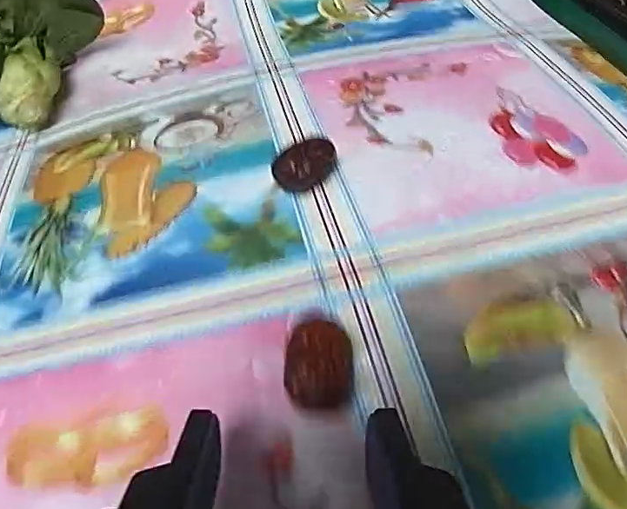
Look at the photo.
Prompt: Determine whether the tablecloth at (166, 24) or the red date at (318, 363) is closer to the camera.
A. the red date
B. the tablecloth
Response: A

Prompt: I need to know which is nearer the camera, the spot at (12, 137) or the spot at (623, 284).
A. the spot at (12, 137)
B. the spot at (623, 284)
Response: B

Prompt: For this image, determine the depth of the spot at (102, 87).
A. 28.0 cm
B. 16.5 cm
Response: A

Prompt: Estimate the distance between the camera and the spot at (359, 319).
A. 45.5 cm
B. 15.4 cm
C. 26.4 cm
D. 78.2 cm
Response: B

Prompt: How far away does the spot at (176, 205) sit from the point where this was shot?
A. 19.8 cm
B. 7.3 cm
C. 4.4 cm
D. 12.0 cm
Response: A

